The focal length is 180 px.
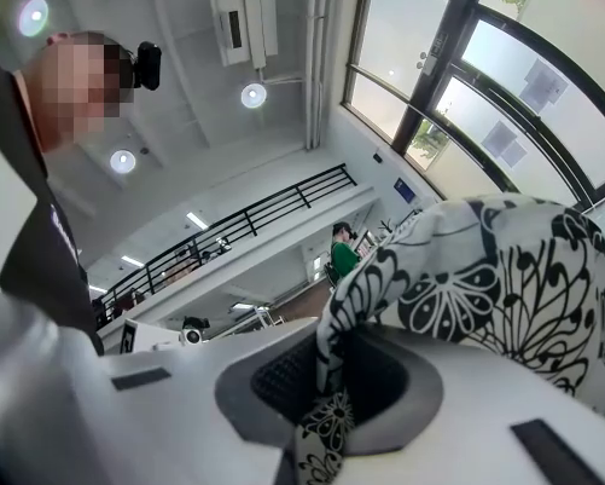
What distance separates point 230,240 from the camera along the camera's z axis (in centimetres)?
376.7

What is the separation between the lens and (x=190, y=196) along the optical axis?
4.076 m

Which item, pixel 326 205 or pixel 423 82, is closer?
pixel 423 82

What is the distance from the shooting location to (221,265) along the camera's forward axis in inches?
125.01

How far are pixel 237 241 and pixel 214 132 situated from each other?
2738 millimetres

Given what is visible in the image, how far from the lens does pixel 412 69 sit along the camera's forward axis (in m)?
1.659

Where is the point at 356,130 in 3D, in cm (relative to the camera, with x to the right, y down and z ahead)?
(102.4, -222.6, 310.1)

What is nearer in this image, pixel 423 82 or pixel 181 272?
pixel 423 82

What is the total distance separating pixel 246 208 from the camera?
3.744 meters

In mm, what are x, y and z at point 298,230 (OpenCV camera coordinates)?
(-69, -222, 3378)

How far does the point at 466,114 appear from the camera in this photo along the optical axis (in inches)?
54.28

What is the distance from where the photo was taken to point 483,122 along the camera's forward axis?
1243 millimetres

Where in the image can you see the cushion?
(507, 295)

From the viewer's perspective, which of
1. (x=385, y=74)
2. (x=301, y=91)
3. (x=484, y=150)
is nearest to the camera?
(x=484, y=150)

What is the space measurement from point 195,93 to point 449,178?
505.1 cm

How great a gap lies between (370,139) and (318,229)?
196.8 centimetres

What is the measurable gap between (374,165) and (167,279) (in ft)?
15.974

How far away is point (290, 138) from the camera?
14.752ft
